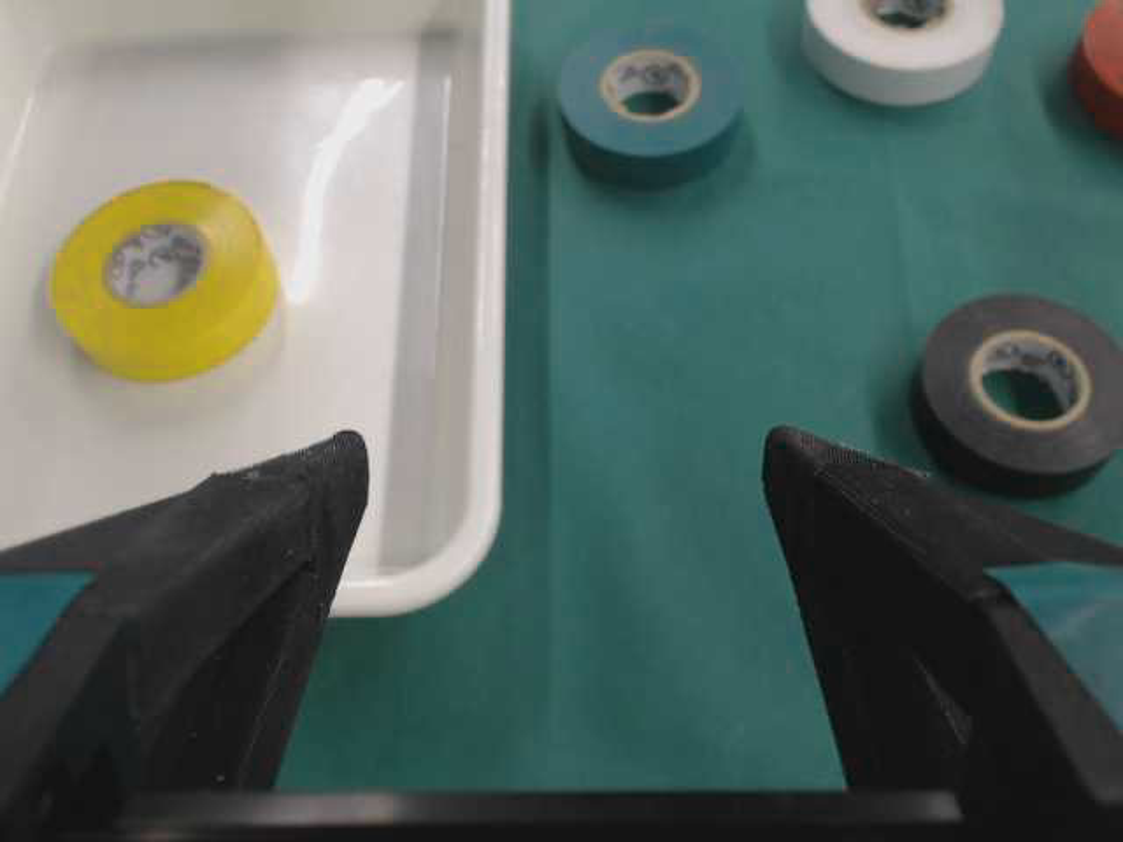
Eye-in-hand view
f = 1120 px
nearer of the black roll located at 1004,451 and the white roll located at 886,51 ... The black roll
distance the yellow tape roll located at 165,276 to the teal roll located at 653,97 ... 7.9 inches
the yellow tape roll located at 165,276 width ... 2.8 inches
